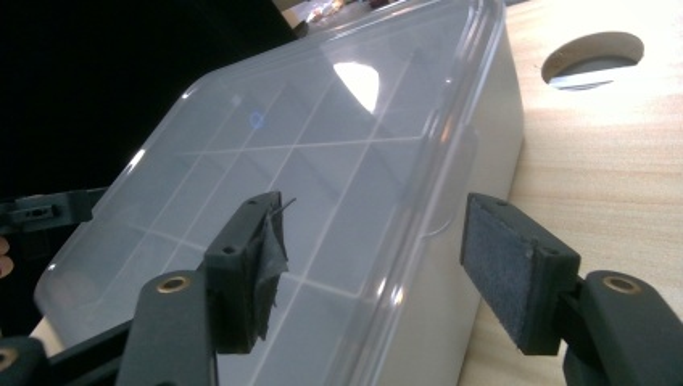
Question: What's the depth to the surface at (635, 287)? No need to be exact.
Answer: 7 centimetres

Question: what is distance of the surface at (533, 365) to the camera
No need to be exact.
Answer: 14 centimetres

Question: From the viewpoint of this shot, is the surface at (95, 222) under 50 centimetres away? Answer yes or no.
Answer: yes

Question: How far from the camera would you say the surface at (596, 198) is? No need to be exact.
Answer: 17 centimetres

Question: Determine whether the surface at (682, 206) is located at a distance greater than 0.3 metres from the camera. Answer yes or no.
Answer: no

